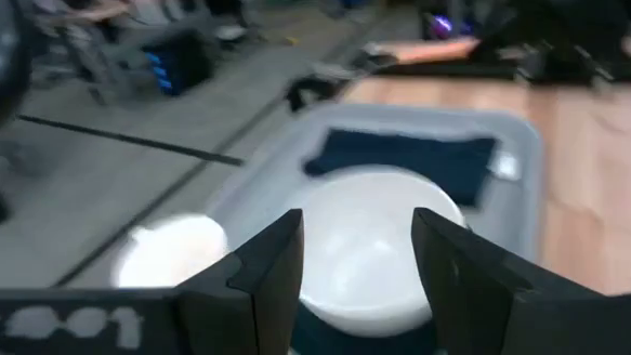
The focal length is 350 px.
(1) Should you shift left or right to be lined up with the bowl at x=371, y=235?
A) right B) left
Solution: A)
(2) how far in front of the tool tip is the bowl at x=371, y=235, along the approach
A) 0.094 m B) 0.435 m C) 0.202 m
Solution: C)
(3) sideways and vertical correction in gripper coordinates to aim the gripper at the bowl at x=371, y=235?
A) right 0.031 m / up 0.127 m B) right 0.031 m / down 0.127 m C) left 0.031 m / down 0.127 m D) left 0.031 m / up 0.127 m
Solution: B)
